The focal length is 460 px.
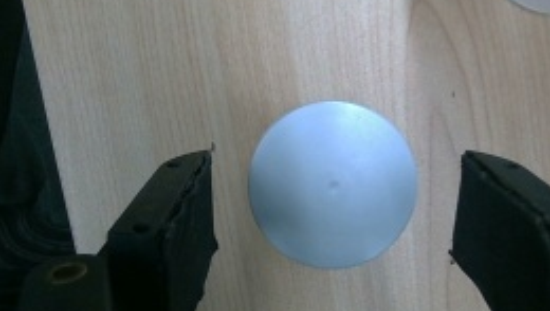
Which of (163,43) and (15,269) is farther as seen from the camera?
(15,269)

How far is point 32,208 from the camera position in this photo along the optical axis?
0.860ft

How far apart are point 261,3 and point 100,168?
0.080 metres

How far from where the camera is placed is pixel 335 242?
0.111m

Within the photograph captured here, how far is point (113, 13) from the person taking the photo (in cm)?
15.8

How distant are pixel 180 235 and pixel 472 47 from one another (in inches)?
4.96

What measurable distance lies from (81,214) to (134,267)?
103 millimetres

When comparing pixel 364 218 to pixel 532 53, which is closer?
pixel 364 218

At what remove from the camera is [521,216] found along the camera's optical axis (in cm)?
7.5

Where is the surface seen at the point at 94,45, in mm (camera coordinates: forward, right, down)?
(159, -62, -38)

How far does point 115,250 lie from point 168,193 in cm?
1.6

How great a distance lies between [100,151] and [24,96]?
93mm

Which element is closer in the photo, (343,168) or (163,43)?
(343,168)

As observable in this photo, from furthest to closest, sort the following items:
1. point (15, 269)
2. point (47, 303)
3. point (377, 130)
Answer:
point (15, 269)
point (377, 130)
point (47, 303)

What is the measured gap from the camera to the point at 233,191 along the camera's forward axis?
16.3cm

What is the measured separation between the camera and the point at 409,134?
159 millimetres

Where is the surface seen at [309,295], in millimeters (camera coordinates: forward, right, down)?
(165, 13, 50)

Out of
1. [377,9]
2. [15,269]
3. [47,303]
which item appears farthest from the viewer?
[15,269]

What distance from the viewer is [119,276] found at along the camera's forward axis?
0.072 m

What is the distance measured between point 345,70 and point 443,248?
7.2 cm

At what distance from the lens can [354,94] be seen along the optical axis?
6.24 inches

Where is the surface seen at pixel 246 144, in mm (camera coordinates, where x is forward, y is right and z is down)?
(161, -10, -4)

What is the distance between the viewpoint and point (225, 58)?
159mm
